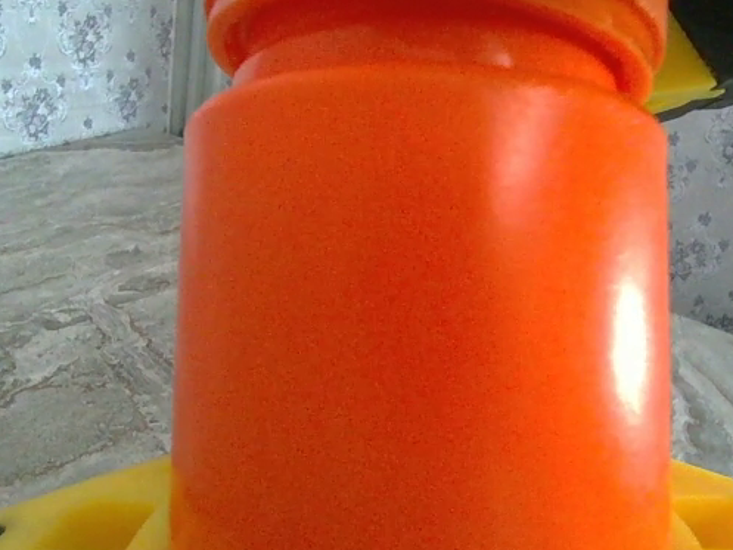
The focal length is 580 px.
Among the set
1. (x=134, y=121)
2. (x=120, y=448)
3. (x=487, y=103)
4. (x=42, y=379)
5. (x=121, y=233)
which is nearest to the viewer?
(x=487, y=103)

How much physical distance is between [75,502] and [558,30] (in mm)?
72

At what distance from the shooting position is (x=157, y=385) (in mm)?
320

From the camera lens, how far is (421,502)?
0.05 m

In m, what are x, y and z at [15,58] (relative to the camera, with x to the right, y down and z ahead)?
(-0.304, -0.189, 0.511)

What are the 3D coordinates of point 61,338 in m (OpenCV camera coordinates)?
(-0.173, 0.036, 0.339)

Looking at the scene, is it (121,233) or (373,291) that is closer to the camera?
(373,291)

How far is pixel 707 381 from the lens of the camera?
1.437 ft

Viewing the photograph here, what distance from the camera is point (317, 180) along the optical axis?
0.157 feet

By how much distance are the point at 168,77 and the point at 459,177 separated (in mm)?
726

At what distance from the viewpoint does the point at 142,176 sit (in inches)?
21.87

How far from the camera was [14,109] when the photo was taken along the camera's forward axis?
52.7 centimetres

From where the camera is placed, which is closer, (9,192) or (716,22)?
(716,22)

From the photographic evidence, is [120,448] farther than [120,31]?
No

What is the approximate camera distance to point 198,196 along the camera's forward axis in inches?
2.23

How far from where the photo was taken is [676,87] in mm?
99

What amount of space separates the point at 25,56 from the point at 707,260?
0.67m

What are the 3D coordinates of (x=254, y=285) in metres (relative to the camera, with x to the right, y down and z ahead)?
(-0.010, 0.001, 0.051)

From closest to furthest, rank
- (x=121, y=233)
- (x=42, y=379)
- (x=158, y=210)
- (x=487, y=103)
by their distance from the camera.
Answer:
1. (x=487, y=103)
2. (x=42, y=379)
3. (x=121, y=233)
4. (x=158, y=210)

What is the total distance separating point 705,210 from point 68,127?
63.9 centimetres

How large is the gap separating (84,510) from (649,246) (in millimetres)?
68

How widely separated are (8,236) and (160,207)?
12.0cm

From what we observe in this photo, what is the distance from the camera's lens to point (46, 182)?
505mm
